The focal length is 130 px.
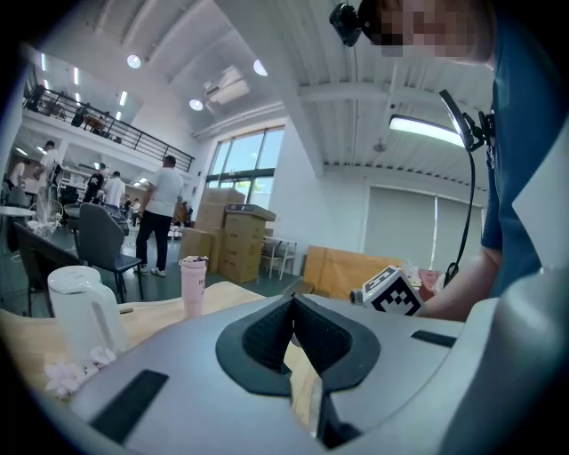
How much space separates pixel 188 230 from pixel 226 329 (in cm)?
257.5

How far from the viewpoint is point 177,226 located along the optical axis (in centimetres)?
368.4

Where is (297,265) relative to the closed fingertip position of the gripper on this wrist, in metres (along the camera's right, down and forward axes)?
(0.215, 0.817, 2.897)

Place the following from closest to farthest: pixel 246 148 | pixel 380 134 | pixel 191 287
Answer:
1. pixel 191 287
2. pixel 380 134
3. pixel 246 148

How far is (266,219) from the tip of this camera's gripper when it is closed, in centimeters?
215.1

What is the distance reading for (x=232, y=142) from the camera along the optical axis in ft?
14.882

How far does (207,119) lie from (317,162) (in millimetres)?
5387

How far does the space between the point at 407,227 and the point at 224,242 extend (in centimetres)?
376.7

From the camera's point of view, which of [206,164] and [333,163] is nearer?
[333,163]

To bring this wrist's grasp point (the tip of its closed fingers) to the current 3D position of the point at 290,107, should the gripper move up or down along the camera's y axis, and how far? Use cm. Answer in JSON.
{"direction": "up", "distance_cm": 152.8}

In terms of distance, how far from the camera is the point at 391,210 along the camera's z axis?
101.99 inches

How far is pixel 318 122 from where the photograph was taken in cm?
176.1

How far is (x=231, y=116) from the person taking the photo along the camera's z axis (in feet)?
12.851

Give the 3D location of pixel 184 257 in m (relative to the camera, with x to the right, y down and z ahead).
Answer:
(-1.779, 0.517, 1.960)

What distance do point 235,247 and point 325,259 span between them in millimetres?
1859

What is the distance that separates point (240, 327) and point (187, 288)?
514mm

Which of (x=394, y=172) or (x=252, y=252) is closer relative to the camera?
(x=252, y=252)

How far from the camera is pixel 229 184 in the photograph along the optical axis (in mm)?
4268

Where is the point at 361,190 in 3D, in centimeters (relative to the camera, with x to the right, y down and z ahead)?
(167.1, -83.7, 277.2)

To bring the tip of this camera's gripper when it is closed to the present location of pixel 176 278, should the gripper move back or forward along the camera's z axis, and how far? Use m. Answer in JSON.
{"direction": "forward", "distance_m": 1.375}

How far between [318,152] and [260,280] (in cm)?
260.4

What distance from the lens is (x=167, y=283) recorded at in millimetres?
1282

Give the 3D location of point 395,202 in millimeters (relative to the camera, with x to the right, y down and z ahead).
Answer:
(2459, -579, 2573)

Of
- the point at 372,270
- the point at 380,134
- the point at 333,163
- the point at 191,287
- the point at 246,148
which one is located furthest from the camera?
the point at 246,148

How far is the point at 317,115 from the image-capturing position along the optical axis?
165.6cm

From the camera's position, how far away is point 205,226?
2.215m
